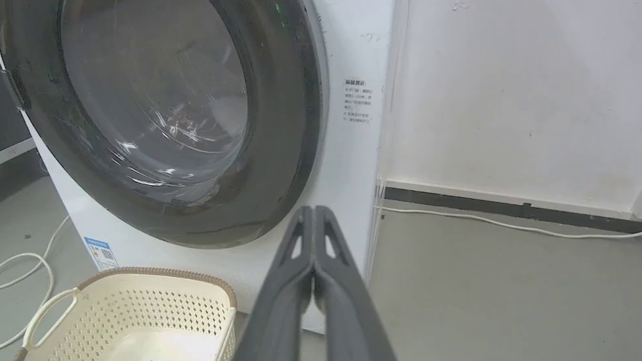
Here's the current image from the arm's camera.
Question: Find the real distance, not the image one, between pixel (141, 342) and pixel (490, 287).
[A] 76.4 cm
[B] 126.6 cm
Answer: [A] 76.4 cm

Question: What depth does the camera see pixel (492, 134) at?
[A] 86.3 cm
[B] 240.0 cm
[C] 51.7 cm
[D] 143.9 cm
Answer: [A] 86.3 cm

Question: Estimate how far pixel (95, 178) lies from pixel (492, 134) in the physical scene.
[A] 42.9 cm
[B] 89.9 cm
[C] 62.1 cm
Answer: [B] 89.9 cm

